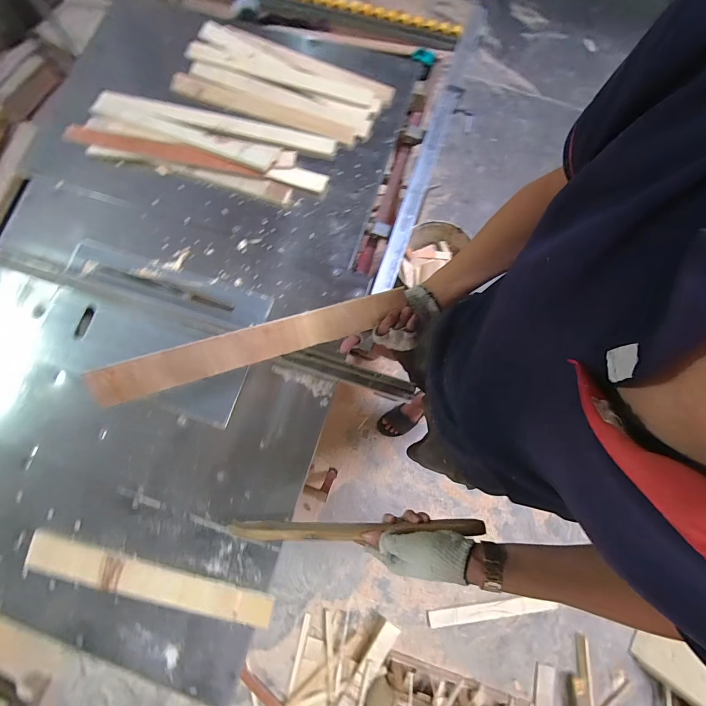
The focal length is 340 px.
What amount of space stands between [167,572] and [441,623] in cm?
104.5

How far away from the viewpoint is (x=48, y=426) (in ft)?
2.29

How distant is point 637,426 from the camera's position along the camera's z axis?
206 mm

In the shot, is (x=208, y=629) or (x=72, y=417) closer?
(x=208, y=629)

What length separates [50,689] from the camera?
3.733ft

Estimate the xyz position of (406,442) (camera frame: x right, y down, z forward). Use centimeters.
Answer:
(21.0, 35.3, 134.3)

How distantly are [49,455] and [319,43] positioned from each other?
1.12 m

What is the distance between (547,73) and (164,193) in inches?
65.87

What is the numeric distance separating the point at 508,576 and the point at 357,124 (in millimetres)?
902

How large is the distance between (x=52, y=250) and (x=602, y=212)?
3.263 feet

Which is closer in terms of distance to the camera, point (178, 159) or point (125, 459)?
point (125, 459)

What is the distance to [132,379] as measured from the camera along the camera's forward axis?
50.5 cm

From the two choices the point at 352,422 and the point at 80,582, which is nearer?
the point at 80,582

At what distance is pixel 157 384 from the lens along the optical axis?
0.51 m

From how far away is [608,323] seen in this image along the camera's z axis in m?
0.21

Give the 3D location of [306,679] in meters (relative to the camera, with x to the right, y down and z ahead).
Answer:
(-0.162, 1.126, 1.171)

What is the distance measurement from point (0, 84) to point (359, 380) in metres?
2.31

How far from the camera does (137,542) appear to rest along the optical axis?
646 millimetres

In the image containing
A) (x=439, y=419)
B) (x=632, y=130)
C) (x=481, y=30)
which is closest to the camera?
(x=632, y=130)

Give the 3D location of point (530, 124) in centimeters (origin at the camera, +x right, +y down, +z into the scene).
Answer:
(76.7, -98.9, 146.9)

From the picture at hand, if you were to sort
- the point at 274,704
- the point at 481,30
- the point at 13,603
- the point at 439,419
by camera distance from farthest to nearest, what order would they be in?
the point at 481,30
the point at 274,704
the point at 13,603
the point at 439,419

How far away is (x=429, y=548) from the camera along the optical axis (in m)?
0.43

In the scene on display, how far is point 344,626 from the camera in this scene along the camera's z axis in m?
1.22
